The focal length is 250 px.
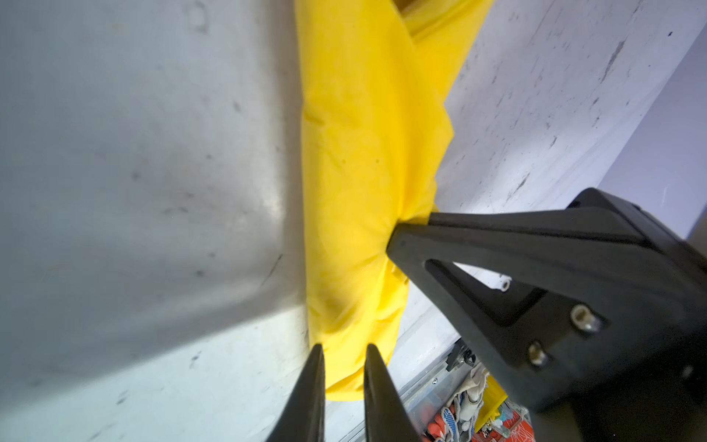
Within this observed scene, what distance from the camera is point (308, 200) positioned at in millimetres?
72

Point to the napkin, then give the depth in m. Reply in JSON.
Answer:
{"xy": [363, 153], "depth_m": 0.069}

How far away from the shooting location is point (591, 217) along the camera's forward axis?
0.091m

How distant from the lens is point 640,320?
0.218 feet

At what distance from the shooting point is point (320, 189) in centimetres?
6.9

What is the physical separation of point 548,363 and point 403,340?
136 mm

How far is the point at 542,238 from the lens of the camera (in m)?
0.083

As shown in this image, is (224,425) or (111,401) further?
(224,425)

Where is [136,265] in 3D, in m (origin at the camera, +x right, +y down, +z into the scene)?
(-0.052, 0.011, 0.062)

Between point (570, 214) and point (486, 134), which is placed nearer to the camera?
point (570, 214)

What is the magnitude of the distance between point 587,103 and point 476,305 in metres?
0.215

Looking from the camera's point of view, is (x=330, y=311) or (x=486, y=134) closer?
(x=330, y=311)

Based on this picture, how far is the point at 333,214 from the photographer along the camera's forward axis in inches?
2.92

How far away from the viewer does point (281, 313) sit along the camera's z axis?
4.04 inches

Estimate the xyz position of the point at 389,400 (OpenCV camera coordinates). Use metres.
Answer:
(0.011, 0.046, 0.067)

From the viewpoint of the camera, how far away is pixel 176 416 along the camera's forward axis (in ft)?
0.312

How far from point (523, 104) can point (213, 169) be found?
0.160 m

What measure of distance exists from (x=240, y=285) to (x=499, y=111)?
0.143 metres
